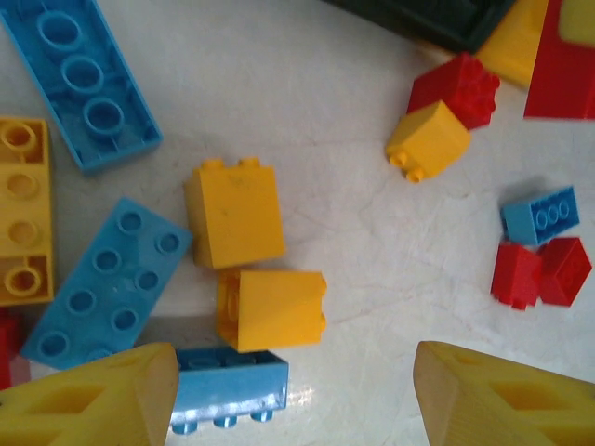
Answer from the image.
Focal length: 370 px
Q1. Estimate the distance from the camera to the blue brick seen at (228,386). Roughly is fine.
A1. 0.14m

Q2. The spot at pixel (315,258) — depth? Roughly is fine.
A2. 0.20m

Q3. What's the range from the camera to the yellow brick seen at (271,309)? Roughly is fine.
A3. 0.15m

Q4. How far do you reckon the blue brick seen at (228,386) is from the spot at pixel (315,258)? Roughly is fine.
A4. 0.08m

